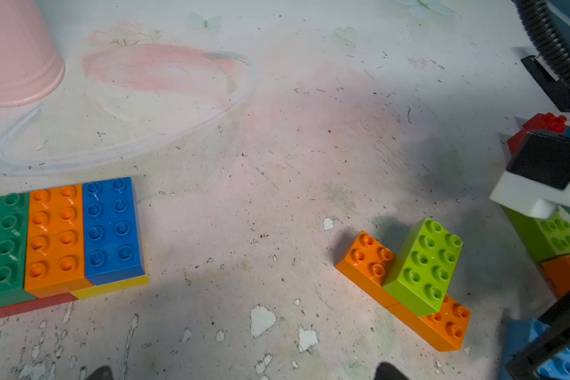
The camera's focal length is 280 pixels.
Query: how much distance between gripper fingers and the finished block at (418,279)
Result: Close to 15.3 centimetres.
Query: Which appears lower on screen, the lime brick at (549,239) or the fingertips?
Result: In the picture, the fingertips appear lower than the lime brick at (549,239).
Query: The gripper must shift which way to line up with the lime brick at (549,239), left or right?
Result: The lime brick at (549,239)? right.
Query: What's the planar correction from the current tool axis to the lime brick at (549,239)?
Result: The sideways and vertical offset from the gripper's axis to the lime brick at (549,239) is 27.2 centimetres right and 4.7 centimetres down.
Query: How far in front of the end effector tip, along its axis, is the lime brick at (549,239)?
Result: Roughly 14.9 centimetres ahead of the tips.
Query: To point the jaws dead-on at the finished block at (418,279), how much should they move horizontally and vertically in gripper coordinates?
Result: Move the gripper 11.9 centimetres right and 3.9 centimetres down.
